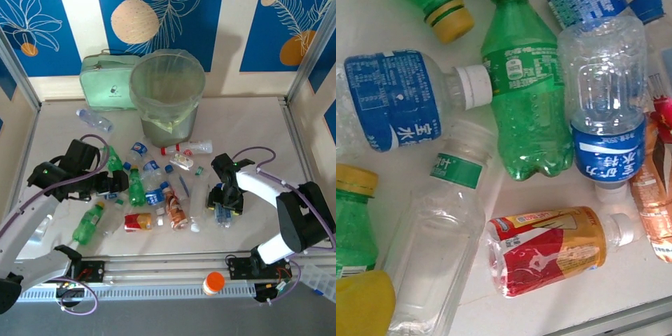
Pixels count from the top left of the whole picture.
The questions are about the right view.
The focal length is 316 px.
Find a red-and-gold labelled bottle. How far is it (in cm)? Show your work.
Pixel: (552, 249)
Edges: (556, 210), (566, 277)
Size in the image = sqrt((566 - 556)^2 + (277 - 210)^2) = 68 px
Physical size: about 5.5 cm
Depth = focal length * physical size / size in the image = 316 * 5.5 / 68 = 25.6 cm
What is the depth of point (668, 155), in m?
0.297
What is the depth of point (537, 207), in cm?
30.0
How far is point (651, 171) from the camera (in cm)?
29.5
